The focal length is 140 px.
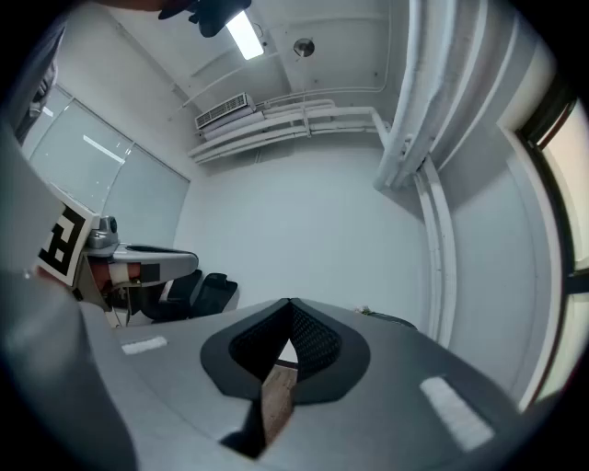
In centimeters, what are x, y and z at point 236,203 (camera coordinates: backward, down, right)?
(-177.5, -40.3, -78.2)

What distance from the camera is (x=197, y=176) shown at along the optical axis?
6.476ft

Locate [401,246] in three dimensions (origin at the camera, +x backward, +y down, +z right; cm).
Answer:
(-114.4, 12.9, 103.6)

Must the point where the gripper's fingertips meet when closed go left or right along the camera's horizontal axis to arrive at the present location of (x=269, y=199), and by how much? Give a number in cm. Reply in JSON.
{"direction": "left", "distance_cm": 29.6}

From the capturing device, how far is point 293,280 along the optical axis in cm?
133.7

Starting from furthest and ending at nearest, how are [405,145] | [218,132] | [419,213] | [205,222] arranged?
[205,222]
[218,132]
[419,213]
[405,145]

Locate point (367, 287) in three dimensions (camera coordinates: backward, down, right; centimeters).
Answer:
(-114.4, 49.4, 67.4)

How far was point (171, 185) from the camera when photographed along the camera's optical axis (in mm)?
1527

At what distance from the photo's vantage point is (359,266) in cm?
121.1

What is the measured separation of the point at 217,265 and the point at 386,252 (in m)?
1.90

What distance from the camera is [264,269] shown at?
1.44 meters

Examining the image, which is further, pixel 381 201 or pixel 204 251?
pixel 204 251

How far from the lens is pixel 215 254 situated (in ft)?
5.43

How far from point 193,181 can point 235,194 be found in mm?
872

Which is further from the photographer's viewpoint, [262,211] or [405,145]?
[262,211]

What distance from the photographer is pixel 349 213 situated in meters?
1.36

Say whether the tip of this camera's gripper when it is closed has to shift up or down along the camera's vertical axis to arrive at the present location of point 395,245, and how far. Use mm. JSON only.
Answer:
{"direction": "down", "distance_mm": 58}

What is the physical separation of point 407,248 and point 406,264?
5.97 inches

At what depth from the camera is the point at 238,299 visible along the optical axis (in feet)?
4.68

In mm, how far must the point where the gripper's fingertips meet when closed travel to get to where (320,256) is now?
1263

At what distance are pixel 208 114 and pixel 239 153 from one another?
79.9 centimetres

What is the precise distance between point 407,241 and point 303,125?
1687mm

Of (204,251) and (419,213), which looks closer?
(419,213)

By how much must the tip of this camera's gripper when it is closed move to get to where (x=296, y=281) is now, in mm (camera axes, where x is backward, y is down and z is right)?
(-1217, 422, 34)

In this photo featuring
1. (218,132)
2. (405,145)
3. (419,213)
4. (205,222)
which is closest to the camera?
(405,145)

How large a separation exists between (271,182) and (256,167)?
0.41 m

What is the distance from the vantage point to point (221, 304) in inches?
49.13
